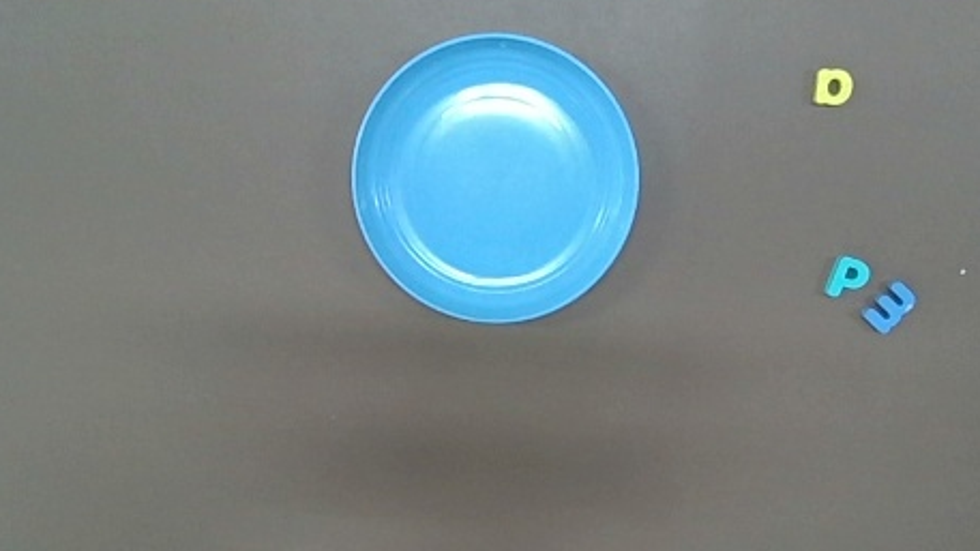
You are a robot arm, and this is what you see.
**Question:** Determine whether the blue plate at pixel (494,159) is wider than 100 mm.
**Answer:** yes

